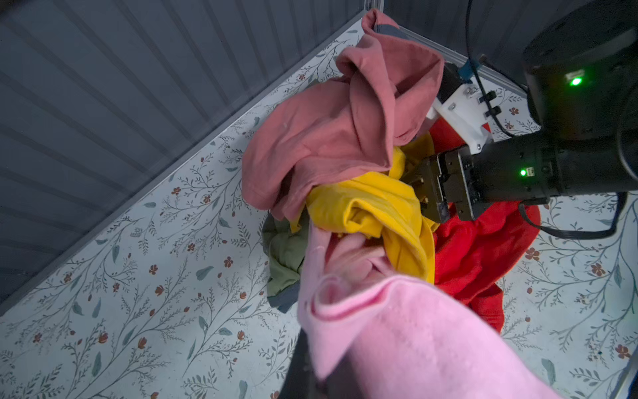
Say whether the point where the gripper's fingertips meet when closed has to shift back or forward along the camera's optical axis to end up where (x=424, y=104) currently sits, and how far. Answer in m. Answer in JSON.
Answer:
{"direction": "forward", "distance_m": 0.118}

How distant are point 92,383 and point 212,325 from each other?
0.655ft

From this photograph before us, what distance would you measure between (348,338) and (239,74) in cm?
55.6

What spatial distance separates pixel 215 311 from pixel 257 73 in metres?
0.477

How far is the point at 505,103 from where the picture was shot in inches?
17.12

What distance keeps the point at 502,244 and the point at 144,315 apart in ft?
1.799

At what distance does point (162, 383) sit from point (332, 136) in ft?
1.362

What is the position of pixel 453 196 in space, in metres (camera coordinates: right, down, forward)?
(0.134, -0.003, 0.223)

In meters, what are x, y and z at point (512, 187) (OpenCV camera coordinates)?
(0.174, -0.011, 0.201)

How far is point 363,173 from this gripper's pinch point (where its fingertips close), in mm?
119

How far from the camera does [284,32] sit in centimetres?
51.1

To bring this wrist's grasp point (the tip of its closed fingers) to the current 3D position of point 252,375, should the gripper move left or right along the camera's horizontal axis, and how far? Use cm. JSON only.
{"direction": "left", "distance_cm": 9.5}

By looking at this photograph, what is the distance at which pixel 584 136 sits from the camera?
0.488ft

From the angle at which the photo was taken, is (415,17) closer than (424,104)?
No

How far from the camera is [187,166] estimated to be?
1.574ft

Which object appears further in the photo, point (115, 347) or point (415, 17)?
point (415, 17)

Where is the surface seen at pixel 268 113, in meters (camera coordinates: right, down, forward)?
(-0.115, -0.183, 0.507)

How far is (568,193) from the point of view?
179 millimetres

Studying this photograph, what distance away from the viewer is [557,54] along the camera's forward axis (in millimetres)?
140

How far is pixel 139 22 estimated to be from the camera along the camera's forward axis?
1.114 ft

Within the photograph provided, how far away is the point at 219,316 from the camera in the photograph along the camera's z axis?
35.8 centimetres

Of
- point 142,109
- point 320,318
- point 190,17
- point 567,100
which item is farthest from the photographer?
point 142,109

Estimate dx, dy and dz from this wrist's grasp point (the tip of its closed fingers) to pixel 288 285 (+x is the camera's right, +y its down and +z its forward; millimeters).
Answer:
(-45, 72, 248)

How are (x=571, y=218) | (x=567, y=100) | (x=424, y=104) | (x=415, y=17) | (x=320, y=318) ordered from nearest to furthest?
(x=320, y=318)
(x=567, y=100)
(x=424, y=104)
(x=571, y=218)
(x=415, y=17)

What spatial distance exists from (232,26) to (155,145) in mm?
273

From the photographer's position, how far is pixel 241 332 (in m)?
0.345

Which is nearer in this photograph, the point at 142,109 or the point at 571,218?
the point at 571,218
